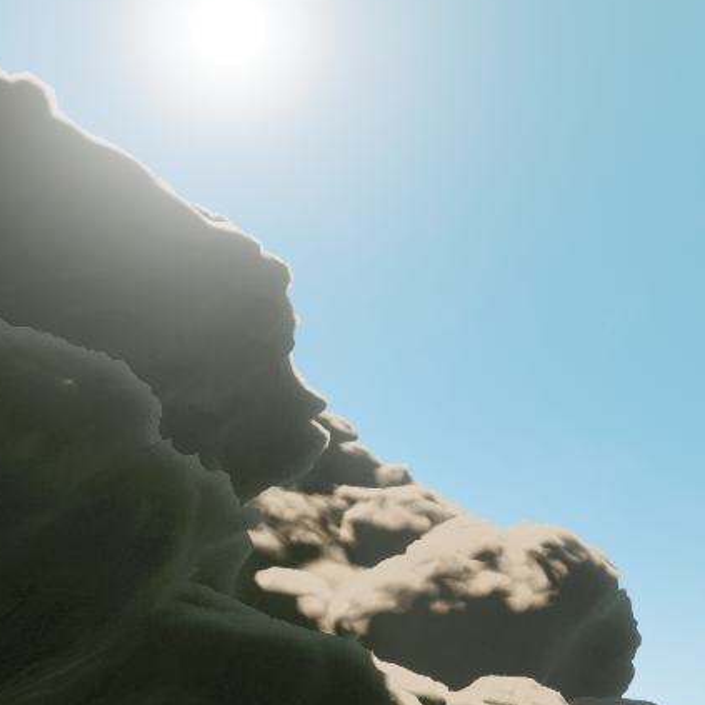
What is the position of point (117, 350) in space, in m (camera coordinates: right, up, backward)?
(-14.37, 0.10, -34.71)

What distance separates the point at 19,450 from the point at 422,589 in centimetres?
6857

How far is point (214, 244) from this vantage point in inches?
1631

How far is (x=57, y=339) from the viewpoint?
19.8 m

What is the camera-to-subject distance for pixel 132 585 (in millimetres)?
18069

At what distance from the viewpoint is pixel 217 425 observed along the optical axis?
1735 inches

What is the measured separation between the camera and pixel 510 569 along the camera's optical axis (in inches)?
3036

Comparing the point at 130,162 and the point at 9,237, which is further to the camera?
the point at 130,162

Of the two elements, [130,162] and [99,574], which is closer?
[99,574]

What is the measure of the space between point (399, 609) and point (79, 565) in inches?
2557

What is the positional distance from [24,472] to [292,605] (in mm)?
64654

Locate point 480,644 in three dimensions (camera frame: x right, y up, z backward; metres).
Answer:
(17.27, -38.61, -69.51)

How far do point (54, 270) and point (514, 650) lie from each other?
69.2 metres

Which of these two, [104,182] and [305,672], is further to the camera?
[104,182]

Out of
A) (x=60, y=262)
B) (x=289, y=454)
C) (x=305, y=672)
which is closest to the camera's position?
(x=305, y=672)

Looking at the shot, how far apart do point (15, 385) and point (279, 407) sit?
36375 mm

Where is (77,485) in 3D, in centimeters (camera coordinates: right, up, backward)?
(-869, -428, -1807)

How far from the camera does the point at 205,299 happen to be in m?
38.9

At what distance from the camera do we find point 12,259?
3327 cm

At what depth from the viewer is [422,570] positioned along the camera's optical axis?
77.2 meters

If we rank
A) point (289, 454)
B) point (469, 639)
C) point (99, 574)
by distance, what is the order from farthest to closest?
1. point (469, 639)
2. point (289, 454)
3. point (99, 574)

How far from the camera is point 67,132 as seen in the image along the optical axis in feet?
122

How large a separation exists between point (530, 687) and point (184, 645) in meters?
51.6
